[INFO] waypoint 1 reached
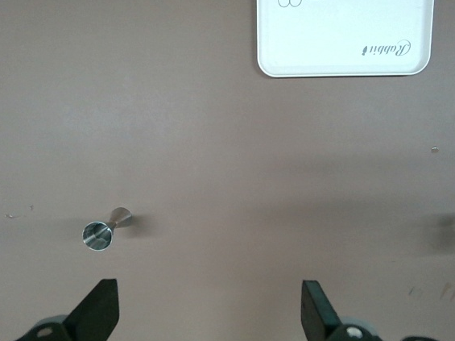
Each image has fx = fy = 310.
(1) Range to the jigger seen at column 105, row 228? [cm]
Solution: approximately 51.8 centimetres
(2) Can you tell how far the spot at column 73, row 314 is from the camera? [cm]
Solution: approximately 11.7 centimetres
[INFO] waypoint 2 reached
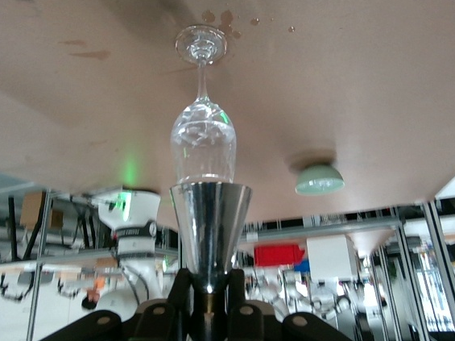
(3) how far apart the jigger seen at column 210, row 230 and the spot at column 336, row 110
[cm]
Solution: approximately 53.3 centimetres
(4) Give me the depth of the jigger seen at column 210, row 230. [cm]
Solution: approximately 13.9 centimetres
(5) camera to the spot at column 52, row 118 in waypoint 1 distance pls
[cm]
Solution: approximately 58.1 centimetres
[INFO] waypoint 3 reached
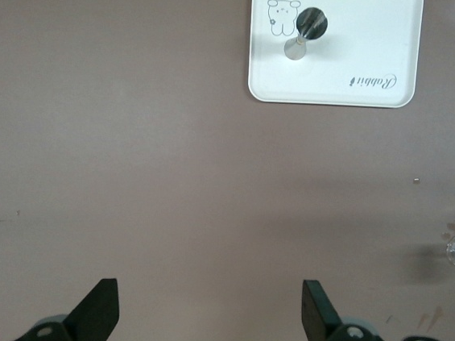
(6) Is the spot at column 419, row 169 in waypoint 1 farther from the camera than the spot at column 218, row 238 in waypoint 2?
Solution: yes
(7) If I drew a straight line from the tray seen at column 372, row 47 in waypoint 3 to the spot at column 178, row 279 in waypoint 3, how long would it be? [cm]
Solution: approximately 57.5 centimetres
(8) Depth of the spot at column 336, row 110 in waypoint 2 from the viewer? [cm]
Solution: approximately 60.5 centimetres
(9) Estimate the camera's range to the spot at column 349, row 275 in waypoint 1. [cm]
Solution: approximately 61.1 centimetres
